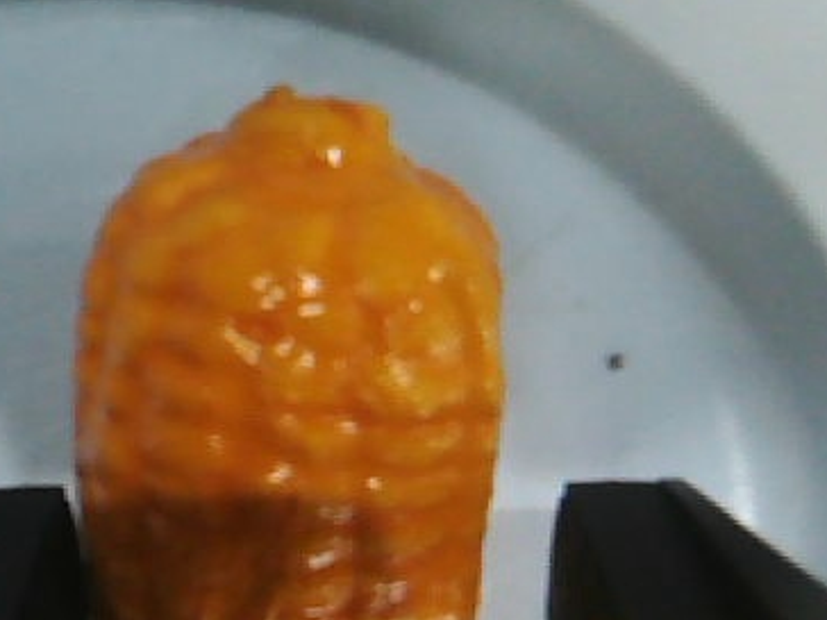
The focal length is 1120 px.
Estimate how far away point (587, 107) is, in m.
0.134
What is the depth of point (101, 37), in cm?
13.0
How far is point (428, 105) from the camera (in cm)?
13.4
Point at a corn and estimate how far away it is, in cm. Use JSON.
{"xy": [289, 375], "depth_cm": 9.5}
